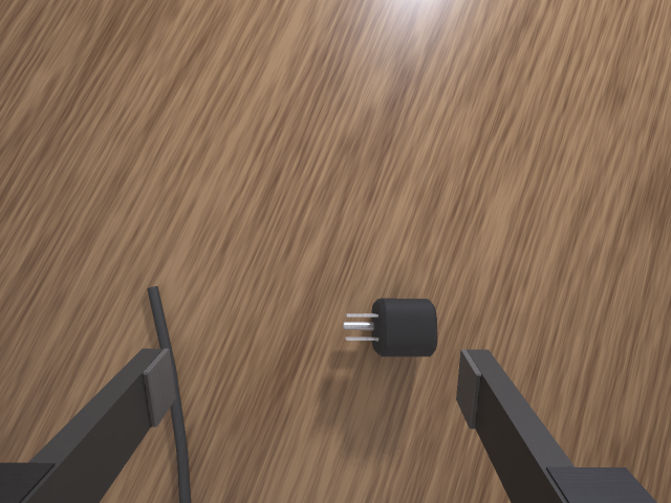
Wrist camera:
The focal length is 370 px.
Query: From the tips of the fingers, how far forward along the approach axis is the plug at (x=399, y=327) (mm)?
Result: 56
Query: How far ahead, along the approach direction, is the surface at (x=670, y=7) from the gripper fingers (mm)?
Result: 205
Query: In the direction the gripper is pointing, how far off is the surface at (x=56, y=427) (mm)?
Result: 44
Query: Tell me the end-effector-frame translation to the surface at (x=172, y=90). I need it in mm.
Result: 98 left; 118 up; 130 forward
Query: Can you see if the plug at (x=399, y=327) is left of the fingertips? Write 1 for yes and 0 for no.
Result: 0
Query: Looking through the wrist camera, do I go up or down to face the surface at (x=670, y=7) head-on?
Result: up
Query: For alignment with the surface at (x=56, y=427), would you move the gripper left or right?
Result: left
